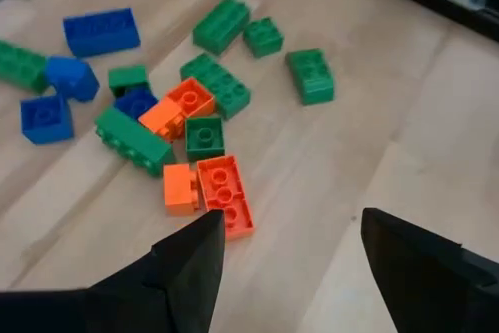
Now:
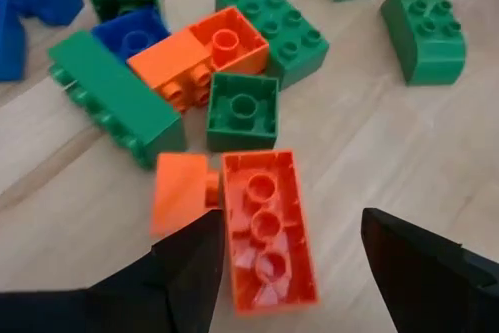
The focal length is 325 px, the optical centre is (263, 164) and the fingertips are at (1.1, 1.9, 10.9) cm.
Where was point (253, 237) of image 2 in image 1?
[217, 201]
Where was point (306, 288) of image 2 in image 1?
[247, 222]
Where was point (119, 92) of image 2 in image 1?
[136, 137]
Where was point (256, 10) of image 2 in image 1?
[205, 77]
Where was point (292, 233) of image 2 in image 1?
[239, 198]
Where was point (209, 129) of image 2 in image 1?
[187, 149]
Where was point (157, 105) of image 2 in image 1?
[158, 141]
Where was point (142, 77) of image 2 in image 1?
[147, 127]
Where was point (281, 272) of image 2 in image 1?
[234, 217]
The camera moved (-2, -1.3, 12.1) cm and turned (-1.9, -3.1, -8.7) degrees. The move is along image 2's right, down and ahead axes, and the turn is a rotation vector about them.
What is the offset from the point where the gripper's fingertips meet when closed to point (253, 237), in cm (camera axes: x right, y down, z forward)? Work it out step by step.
Same point in image 1: (217, 201)
Lens distortion: small
Corrected for the turn = (217, 201) rotated by (1.9, 3.1, 8.7) degrees = (231, 184)
Disparity in y = 184 − 237 = -53 px
Pixels from centre = 184 − 164 = 20 px
Depth = (focal length × move down − pixels from centre × move ahead) / disparity = (325 × (-1.3) − 20 × 12.1) / (-53) = (-422.5 − 242) / (-53) = -664.5 / (-53) = 12.5 cm
Right of the camera = (x − centre x) × depth / focal length = (253 − 263) × 12.5 / 325 = -0.4 cm
Down from the camera = (y − centre y) × depth / focal length = (237 − 164) × 12.5 / 325 = 2.8 cm
From the fingertips = (right, down, depth) − fingertips = (-0.4, 2.8, 12.5) − (1.1, 1.9, 10.9) = (-1.5, 0.9, 1.6) cm
Would closing now pinch that exact spot? maybe
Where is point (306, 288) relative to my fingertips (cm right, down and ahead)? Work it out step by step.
Same point in image 1: (247, 222)
Lens distortion: small
Corrected for the turn = (247, 222) rotated by (1.9, 3.1, 8.7) degrees = (257, 209)
Disparity in y = 209 − 288 = -79 px
Pixels from centre = 209 − 164 = 45 px
Depth = (focal length × move down − pixels from centre × move ahead) / disparity = (325 × (-1.3) − 45 × 12.1) / (-79) = (-422.5 − 544.5) / (-79) = -967 / (-79) = 12.2 cm
Right of the camera = (x − centre x) × depth / focal length = (306 − 263) × 12.2 / 325 = 1.6 cm
Down from the camera = (y − centre y) × depth / focal length = (288 − 164) × 12.2 / 325 = 4.7 cm
From the fingertips = (right, down, depth) − fingertips = (1.6, 4.7, 12.2) − (1.1, 1.9, 10.9) = (0.5, 2.8, 1.3) cm
Would closing now pinch that exact spot? no
